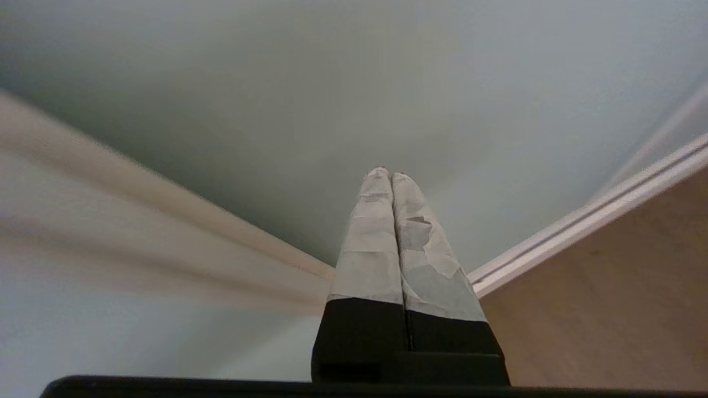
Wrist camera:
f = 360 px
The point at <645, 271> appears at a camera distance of 84.3 cm.
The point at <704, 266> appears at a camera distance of 77.5 cm.
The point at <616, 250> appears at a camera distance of 88.1 cm.
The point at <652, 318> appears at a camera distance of 80.5 cm.
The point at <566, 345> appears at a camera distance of 82.4 cm.
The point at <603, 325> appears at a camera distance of 82.4 cm.
